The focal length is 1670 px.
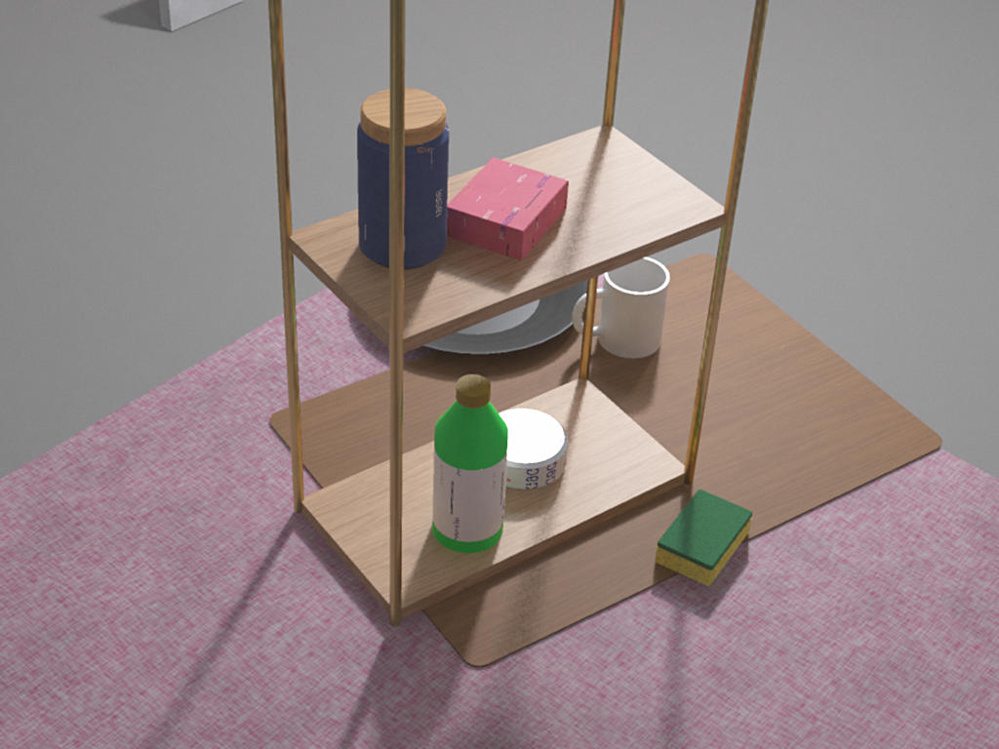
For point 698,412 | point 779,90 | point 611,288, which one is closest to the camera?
point 698,412

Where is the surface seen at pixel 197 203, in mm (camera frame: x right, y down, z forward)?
(-564, -320, 3119)

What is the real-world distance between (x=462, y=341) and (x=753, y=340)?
0.316 meters

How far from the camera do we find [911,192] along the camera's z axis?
10.664ft

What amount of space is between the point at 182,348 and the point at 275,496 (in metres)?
1.247

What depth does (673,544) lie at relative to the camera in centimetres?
152.0

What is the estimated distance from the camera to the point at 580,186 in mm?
1446

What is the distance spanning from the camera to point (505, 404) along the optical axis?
5.590ft

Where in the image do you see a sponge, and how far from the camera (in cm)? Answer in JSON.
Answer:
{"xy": [703, 536], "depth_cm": 152.9}

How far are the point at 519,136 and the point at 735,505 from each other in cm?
189.6

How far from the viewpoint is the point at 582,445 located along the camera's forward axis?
1.639m

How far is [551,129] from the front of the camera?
3377 millimetres

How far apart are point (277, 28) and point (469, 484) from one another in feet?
1.436

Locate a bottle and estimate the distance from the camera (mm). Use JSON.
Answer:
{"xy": [469, 470], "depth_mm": 1454}

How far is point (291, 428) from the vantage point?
150.4 cm

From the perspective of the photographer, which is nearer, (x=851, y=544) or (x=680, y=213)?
(x=680, y=213)

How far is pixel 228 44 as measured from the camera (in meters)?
3.592

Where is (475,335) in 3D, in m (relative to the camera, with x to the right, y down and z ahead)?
(-0.025, -0.041, 1.780)
